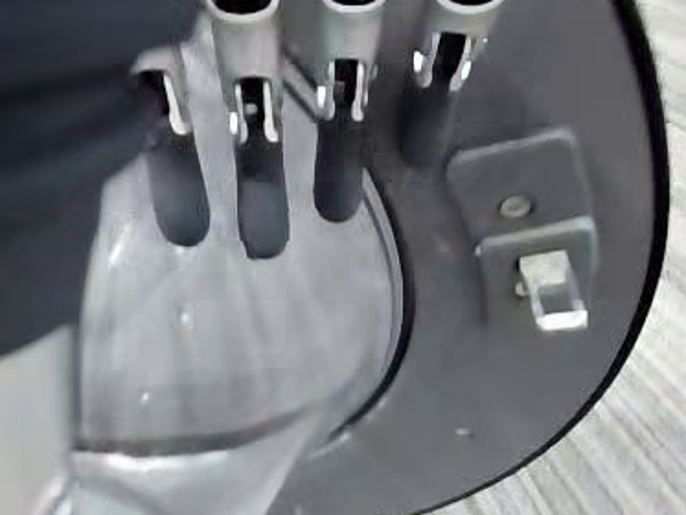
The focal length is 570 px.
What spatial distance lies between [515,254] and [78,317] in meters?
0.174

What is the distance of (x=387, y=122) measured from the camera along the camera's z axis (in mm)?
191

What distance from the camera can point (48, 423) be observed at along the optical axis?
0.088 metres

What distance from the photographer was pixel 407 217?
217 mm

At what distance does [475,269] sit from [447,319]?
28 millimetres

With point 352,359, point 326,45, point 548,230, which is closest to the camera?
point 326,45

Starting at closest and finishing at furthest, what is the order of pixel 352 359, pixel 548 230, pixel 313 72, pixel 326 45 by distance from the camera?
1. pixel 326 45
2. pixel 313 72
3. pixel 548 230
4. pixel 352 359

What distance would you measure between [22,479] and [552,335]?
0.675ft

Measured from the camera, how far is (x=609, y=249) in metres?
0.218

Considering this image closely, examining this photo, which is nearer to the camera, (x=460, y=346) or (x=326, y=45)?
(x=326, y=45)

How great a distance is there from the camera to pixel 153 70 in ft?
0.416

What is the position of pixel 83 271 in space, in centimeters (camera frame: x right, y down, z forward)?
(-3.7, 0.2, 8.1)

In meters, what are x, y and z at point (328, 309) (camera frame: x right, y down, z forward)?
(-0.006, 0.022, 0.245)

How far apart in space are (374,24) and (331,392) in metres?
0.175

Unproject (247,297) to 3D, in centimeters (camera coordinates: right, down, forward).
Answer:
(-4.0, 1.7, 23.8)

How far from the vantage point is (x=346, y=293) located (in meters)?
0.241

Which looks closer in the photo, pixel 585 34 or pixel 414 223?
pixel 585 34

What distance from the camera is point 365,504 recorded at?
0.324m

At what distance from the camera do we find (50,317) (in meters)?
0.078

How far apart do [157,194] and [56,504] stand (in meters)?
0.098

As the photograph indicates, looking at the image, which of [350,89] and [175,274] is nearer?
[350,89]

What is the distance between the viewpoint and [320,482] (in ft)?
1.026

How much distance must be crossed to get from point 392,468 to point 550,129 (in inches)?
7.61
